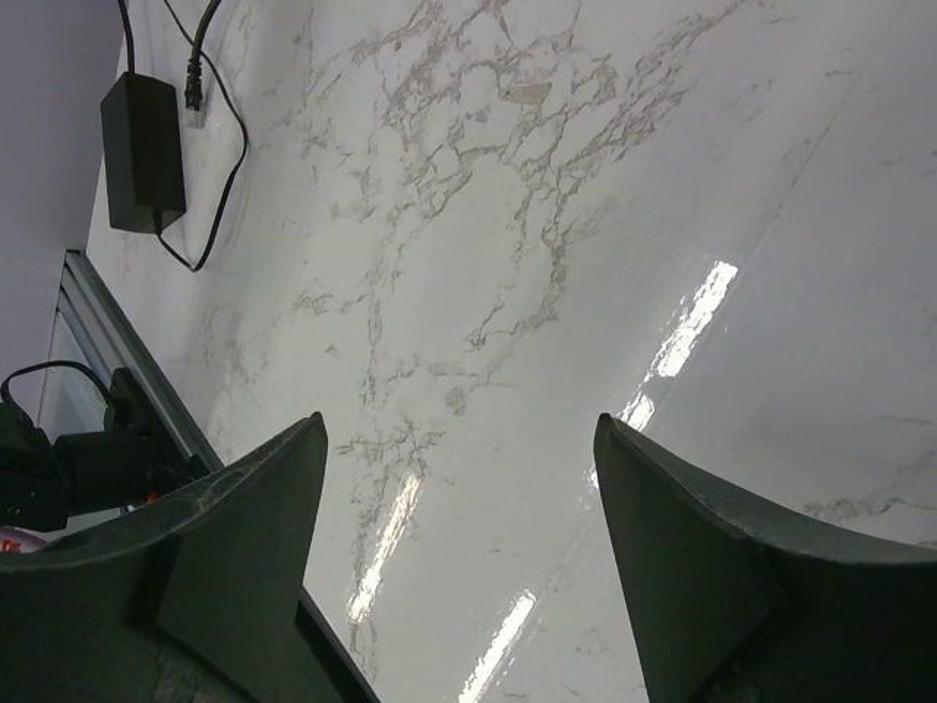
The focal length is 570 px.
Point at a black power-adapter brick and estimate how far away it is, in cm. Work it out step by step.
Position in the image: (142, 151)
Endpoints: (136, 73), (149, 233)
Size in pixels = √((149 − 136)² + (233 − 73)²) = 161 px
Real size ≈ 11.9 cm
Depth = focal length × real size ÷ size in pixels = 570 × 11.9 ÷ 161 = 42.1 cm
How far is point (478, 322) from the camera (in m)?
0.253
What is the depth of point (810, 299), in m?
0.170
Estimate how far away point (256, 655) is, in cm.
10.0
